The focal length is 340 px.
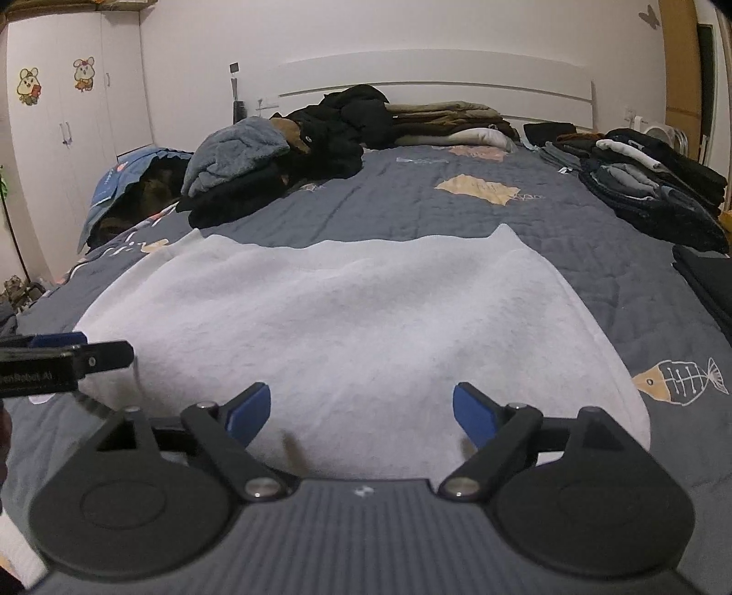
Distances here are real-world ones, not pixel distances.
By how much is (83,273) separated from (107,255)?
78mm

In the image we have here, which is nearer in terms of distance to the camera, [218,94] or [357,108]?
[357,108]

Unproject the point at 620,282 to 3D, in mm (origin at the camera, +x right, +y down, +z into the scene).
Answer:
(356, -31, 367)

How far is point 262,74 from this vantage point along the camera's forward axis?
64.23 inches

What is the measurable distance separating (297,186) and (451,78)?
1186 mm

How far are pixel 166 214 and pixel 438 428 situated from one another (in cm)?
95.8

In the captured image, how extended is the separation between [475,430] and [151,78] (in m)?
2.84

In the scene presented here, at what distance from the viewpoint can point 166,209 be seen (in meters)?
0.94

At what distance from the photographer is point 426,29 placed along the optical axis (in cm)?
130.2

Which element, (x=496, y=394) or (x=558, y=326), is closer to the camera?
(x=496, y=394)

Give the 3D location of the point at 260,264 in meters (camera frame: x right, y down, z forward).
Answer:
(-0.097, -0.039, 0.312)

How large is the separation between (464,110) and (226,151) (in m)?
1.07

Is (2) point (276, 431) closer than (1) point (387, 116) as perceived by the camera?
Yes

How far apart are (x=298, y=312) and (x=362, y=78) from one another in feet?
5.75

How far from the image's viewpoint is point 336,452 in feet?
0.53

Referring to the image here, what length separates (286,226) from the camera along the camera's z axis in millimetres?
606

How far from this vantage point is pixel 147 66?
5.431ft

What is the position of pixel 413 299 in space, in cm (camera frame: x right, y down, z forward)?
(3.6, -0.4, 23.7)

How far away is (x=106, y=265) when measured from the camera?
56.1 cm

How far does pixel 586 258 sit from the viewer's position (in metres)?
0.43

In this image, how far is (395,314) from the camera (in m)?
0.23

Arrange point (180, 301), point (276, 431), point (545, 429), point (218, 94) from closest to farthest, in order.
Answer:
point (545, 429) < point (276, 431) < point (180, 301) < point (218, 94)

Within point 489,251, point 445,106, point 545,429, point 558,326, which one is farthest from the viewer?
point 445,106
